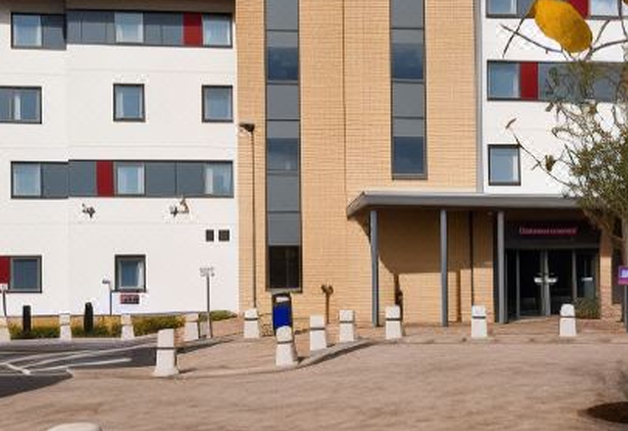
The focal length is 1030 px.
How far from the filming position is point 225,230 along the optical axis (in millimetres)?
39861

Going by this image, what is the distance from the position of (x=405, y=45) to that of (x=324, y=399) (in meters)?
24.2

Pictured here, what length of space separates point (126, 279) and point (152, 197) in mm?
3297

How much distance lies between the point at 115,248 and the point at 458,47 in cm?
1512

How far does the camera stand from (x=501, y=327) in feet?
108

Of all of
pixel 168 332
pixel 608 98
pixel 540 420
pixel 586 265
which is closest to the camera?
pixel 540 420

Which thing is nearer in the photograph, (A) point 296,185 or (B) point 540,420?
(B) point 540,420

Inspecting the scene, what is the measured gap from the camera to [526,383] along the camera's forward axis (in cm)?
1572

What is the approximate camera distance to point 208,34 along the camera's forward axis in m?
40.6

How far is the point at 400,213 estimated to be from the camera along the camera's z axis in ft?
122

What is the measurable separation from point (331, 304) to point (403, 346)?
13.5 meters

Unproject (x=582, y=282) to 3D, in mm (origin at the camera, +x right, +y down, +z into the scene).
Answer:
(9834, 2448, 37707)

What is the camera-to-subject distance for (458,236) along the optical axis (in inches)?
1474

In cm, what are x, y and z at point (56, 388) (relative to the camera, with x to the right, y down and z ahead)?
(-460, 308, 1861)

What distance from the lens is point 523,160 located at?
123 feet

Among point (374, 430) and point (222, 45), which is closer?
point (374, 430)

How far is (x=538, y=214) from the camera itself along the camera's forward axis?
121 ft

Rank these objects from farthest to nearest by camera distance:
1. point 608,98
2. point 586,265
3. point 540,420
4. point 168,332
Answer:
point 586,265, point 608,98, point 168,332, point 540,420

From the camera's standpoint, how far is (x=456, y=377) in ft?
56.3

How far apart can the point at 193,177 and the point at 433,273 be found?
10.1 meters

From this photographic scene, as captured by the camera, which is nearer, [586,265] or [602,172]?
[602,172]

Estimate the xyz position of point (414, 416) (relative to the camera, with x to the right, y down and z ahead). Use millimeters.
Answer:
(1277, 2526, 13134)

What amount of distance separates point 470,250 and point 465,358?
1724 cm
